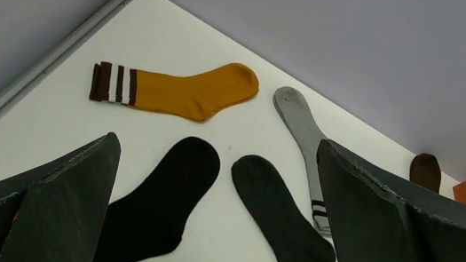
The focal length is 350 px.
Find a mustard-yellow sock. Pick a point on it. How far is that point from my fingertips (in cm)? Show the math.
Where the fingertips would meet: pixel (217, 145), depth ≈ 14.9 cm
Mustard-yellow sock: pixel (198, 97), depth ≈ 60.8 cm
Ahead = object depth − fingertip depth = 60.8 − 14.9 = 45.9 cm
Right of the fingertips ≈ -5.2 cm
Down from the fingertips ≈ -3.0 cm
Total distance = √(ahead² + right² + down²) = √(45.9² + (-5.2)² + (-3.0)²) = 46.3 cm
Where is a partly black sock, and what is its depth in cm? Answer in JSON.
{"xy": [304, 255], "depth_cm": 51.8}
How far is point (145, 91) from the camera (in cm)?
56.9
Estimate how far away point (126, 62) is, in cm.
59.7
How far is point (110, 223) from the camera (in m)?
0.431
